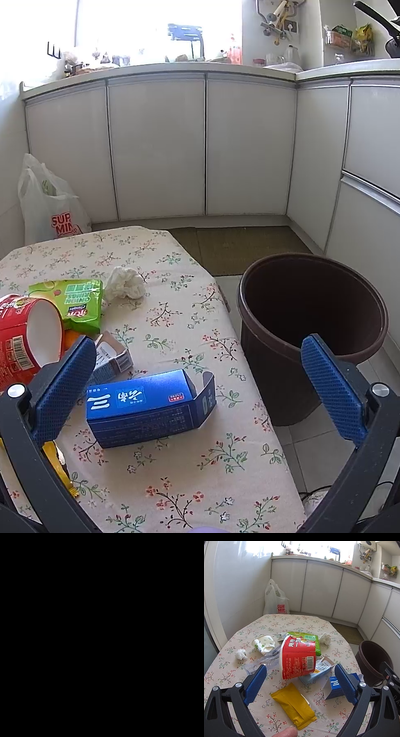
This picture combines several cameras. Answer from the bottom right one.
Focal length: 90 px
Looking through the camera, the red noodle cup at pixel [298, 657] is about 21.5 centimeters away.
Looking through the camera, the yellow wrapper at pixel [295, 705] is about 18.8 centimeters away.
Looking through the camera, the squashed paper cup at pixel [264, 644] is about 33.5 centimeters away.
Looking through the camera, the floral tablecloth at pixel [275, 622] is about 52.6 centimeters away.
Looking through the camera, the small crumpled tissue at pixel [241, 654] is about 28.1 centimeters away.
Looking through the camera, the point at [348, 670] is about 31.5 centimeters away.
